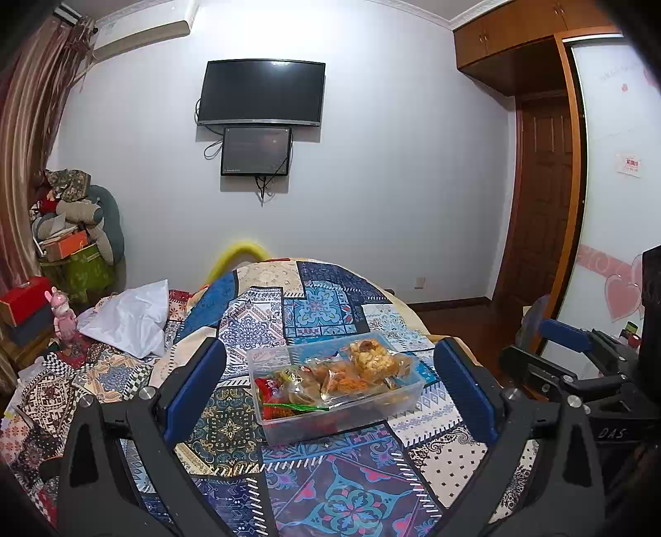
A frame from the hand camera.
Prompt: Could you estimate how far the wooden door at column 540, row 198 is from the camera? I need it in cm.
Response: approximately 143.7 cm

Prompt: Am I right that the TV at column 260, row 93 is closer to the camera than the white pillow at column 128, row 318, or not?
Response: nope

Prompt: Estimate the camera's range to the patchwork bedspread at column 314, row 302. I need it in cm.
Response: approximately 71.0 cm

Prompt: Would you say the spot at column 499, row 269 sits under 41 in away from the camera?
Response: nope

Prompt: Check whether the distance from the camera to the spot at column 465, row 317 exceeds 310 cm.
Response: nope

